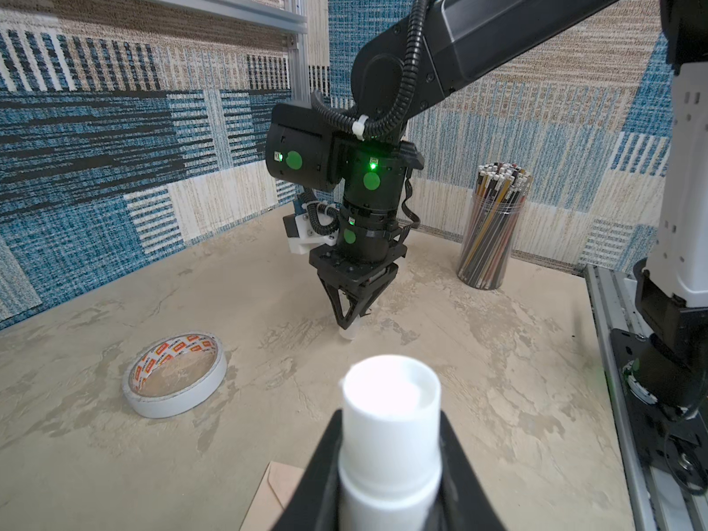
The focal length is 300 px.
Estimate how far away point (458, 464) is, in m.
0.069
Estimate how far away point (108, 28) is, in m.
0.426
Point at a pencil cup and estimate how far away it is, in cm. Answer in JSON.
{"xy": [497, 205], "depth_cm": 45.6}
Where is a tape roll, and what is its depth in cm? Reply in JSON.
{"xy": [193, 341], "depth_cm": 36.2}
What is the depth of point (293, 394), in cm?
32.8
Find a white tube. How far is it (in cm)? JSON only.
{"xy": [390, 463], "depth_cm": 6.0}
